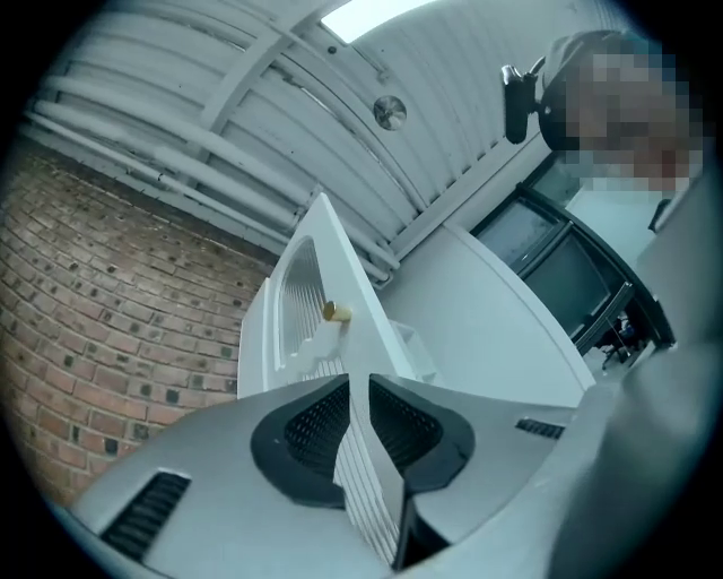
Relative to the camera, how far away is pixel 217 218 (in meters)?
0.809

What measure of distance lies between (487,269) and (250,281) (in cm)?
163.8

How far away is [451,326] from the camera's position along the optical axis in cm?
123.5

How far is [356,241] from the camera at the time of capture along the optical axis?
1.202 meters

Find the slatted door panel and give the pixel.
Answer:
[299,295]

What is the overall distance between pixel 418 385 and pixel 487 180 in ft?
6.789

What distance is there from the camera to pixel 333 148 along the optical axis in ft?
3.354

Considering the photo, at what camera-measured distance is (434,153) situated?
121.4 cm

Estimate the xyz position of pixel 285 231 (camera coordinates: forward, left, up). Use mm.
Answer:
(1004, 490, 372)

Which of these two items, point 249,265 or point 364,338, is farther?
point 249,265

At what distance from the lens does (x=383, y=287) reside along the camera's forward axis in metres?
1.698

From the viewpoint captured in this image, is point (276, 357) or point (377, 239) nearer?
point (276, 357)

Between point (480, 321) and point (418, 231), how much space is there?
1030mm

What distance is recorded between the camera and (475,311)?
3.792 ft

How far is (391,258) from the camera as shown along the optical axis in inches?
56.81

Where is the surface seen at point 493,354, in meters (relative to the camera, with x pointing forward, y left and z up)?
(0.973, -0.910, -0.453)

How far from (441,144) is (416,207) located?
655 mm

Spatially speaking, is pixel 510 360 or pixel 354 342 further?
pixel 510 360
